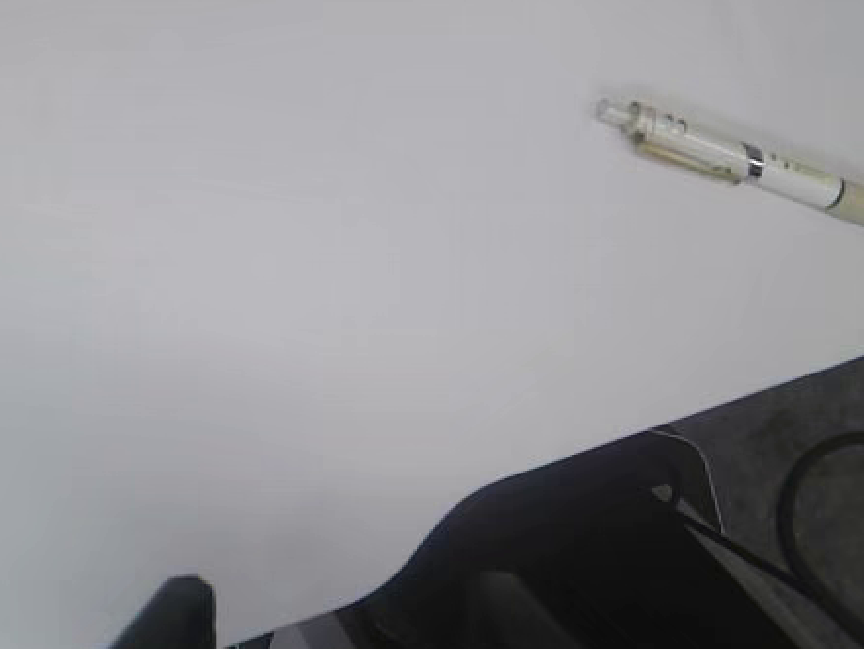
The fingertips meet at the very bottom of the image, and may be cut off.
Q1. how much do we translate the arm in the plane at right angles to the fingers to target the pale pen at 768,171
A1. 15.4 cm to the right, 2.2 cm up.

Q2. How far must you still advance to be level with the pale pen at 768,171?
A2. Approximately 25.1 cm.

